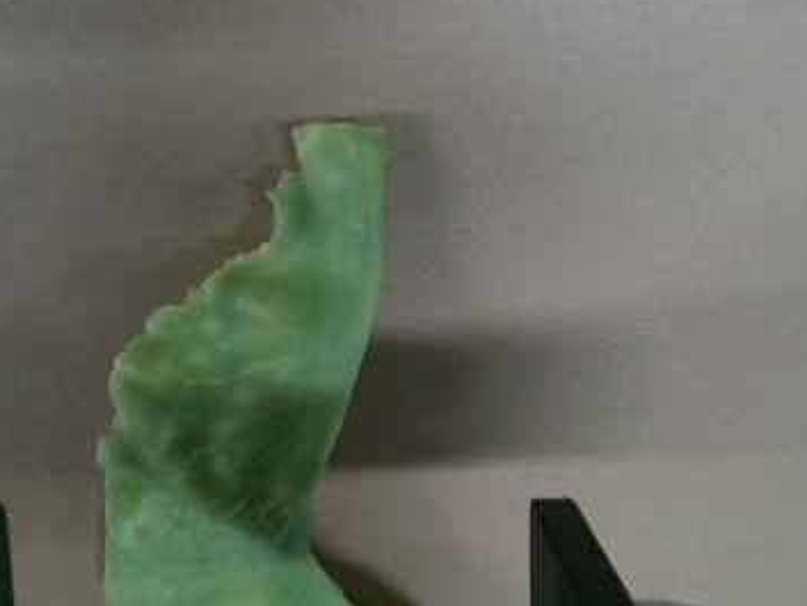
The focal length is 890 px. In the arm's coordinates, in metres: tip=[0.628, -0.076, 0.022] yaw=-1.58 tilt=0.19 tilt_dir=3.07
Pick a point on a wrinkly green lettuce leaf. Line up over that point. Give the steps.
Wrinkly green lettuce leaf: pixel (229, 394)
Going straight down, the gripper lands at: (271, 513)
Offset right in the image ≈ -0.006 m
Offset up in the image ≈ 0.026 m
Image right, in the arm's axes = (cos(yaw), sin(yaw)) = (cos(-1.58), sin(-1.58)) = (-0.009, -1.000)
Image up, in the arm's axes = (-sin(yaw), cos(yaw)) = (1.000, -0.009)
Move = offset right · image right + offset up · image up = -0.006 · (-0.009, -1.000) + 0.026 · (1.000, -0.009) = (0.026, 0.006) m
New position = tip + move = (0.628, -0.076) + (0.026, 0.006) = (0.654, -0.070) m
Length of the move = √(0.026² + 0.006²) = 0.027 m
Already lined up (within 0.02 m)? 0.027 ≥ 0.02, so no
